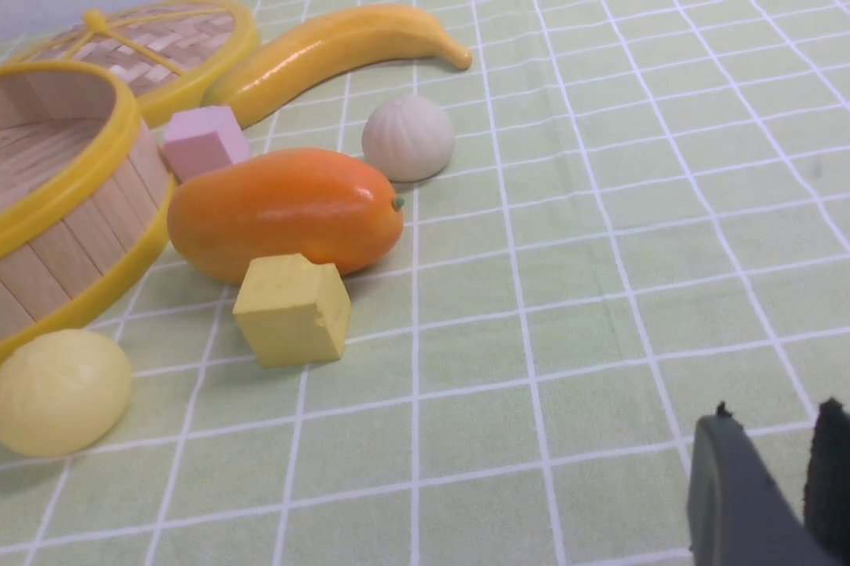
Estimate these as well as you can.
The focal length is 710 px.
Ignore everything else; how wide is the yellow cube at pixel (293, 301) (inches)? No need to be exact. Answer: 2
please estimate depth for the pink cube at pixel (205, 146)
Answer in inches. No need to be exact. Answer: 17
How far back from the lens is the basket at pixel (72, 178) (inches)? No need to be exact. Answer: 13
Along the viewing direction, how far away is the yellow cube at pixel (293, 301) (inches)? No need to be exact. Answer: 12
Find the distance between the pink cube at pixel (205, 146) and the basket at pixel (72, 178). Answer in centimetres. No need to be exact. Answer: 9
